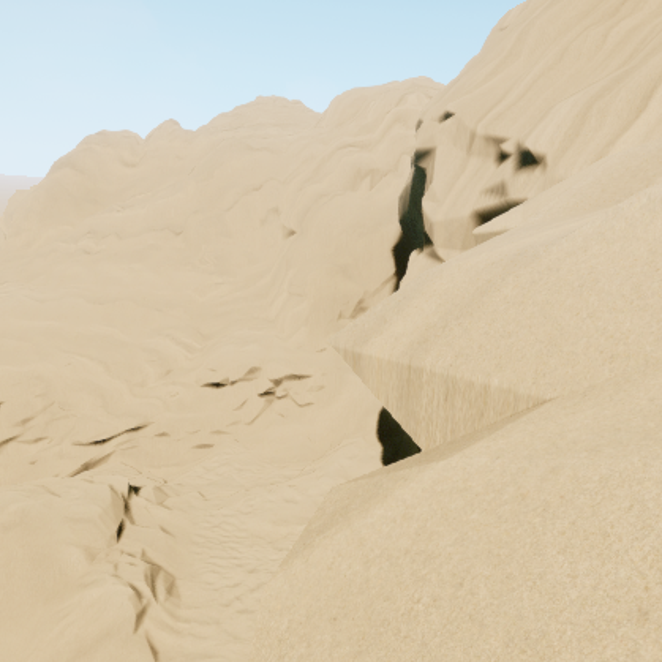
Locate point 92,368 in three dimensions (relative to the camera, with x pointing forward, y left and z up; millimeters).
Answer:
(19638, 9030, -1391)

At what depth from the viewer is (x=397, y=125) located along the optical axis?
21.9 m

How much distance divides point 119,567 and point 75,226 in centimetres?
1836

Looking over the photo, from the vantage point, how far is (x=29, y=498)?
1311 centimetres

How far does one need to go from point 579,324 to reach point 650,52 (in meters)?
6.59

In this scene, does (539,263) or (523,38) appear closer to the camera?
(539,263)

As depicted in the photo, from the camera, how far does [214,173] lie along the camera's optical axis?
79.0ft

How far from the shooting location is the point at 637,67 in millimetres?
6231

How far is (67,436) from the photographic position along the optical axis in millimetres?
19500

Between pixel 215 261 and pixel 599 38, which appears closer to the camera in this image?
pixel 599 38

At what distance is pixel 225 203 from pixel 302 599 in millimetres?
23727

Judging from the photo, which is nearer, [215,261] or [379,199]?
[379,199]

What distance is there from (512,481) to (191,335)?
21.3 m

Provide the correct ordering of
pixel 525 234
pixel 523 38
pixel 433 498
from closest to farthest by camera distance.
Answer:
pixel 433 498 → pixel 525 234 → pixel 523 38

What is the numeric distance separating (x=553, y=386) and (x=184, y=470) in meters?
19.9

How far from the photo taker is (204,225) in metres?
23.6

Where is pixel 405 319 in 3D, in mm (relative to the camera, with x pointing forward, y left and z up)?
(2474, -369, 60)

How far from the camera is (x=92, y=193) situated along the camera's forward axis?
85.0 ft

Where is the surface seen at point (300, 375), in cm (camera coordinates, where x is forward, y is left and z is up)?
(2015, 115, -170)

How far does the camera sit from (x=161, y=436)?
2026 cm

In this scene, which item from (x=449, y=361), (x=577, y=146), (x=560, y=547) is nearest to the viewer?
(x=560, y=547)

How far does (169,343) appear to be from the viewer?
68.7 ft

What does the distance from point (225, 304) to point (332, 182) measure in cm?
717
